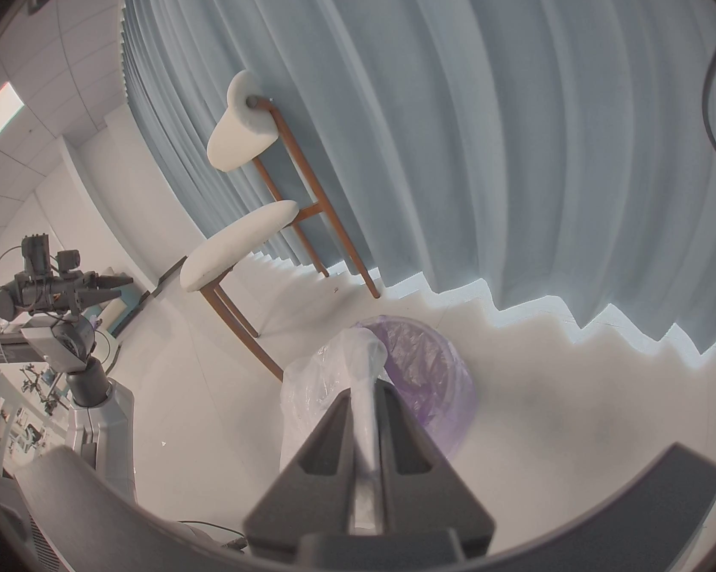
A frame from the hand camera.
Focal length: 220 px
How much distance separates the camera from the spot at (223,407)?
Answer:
27.2 inches
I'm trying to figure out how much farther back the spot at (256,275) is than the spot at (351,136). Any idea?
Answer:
38.0 inches
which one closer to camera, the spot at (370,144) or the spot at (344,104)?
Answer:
The spot at (344,104)
